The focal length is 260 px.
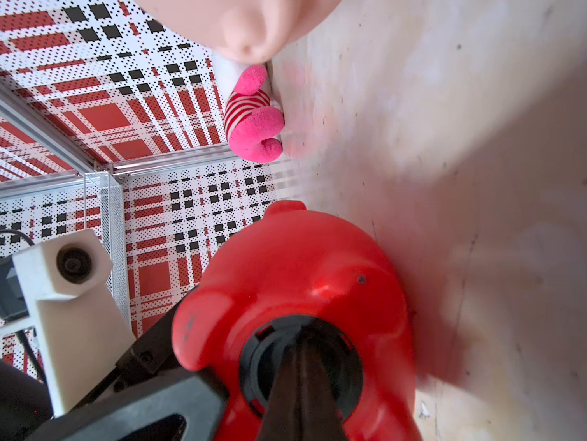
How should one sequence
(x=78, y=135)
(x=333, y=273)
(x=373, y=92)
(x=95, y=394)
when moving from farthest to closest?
(x=78, y=135)
(x=95, y=394)
(x=373, y=92)
(x=333, y=273)

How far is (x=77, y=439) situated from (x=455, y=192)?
0.476 feet

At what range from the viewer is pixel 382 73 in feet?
0.331

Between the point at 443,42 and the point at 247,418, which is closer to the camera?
the point at 443,42

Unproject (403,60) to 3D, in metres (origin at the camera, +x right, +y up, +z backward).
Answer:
(0.038, 0.051, -0.088)

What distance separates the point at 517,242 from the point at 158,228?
2.504 ft

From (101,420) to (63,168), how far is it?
816 mm

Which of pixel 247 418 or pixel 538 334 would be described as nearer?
pixel 538 334

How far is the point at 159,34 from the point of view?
453mm

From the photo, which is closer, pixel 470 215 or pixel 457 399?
pixel 470 215

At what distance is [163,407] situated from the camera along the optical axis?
88 mm

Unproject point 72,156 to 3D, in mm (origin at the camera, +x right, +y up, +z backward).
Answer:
(-511, 140, -611)

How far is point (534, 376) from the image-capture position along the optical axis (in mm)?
69

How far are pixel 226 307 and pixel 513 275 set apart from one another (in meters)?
0.081

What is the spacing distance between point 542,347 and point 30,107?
2.470 feet

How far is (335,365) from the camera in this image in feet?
0.295

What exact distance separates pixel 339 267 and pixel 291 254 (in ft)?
0.059

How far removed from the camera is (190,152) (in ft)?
2.444

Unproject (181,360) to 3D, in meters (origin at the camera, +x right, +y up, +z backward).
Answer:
(-0.037, -0.042, -0.087)

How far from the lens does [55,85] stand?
18.91 inches

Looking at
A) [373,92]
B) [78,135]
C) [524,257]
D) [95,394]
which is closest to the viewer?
[524,257]

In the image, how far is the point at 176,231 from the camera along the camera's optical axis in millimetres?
706

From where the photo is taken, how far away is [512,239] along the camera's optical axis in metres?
0.065
